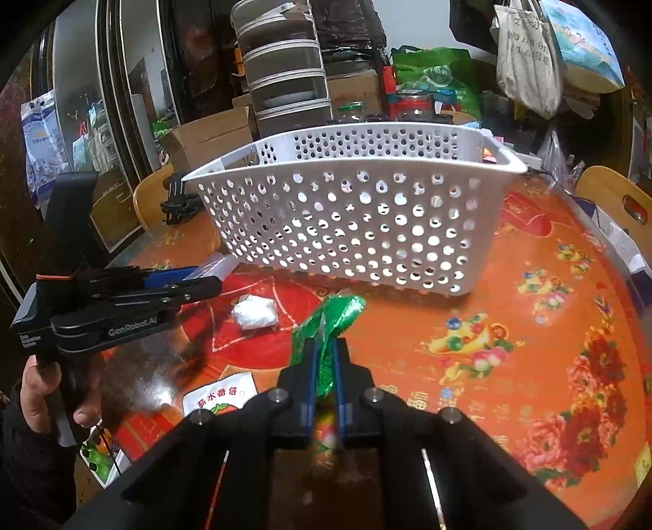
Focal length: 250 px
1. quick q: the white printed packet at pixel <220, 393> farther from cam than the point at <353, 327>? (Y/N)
N
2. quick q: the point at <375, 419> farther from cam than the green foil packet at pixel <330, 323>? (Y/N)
N
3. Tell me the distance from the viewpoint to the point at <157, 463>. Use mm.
Around 40 millimeters
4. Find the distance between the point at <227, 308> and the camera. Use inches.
Around 9.6 inches
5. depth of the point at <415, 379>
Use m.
Around 0.157 meters
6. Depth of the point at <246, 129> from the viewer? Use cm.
Around 56.8 centimeters
